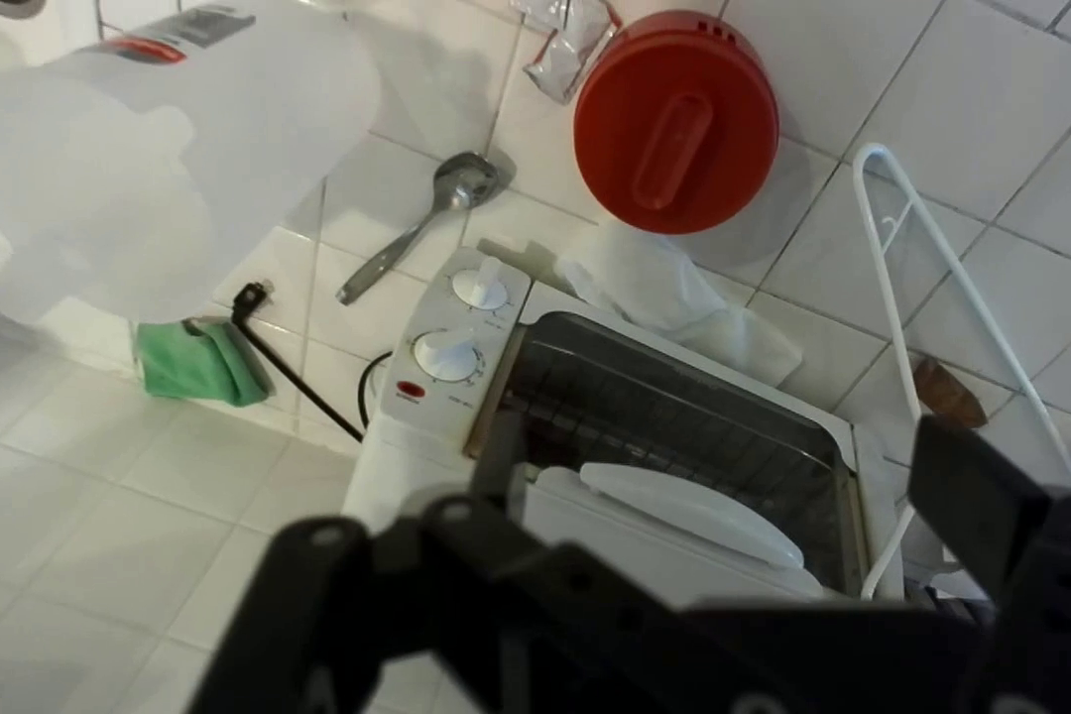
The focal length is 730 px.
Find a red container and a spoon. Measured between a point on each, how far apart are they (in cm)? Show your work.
Red container: at (677, 125), depth ~ 40.9 cm
Spoon: at (470, 181), depth ~ 50.7 cm
Offset in the image plane ~ 13.2 cm
Depth offset = 50.7 - 40.9 = 9.8 cm
Total distance = sqrt(offset in the image plane**2 + depth offset**2) = sqrt(13.2**2 + 9.8**2) = 16.4 cm
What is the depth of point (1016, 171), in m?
0.462
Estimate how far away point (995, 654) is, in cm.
7.6
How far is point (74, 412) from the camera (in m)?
0.696
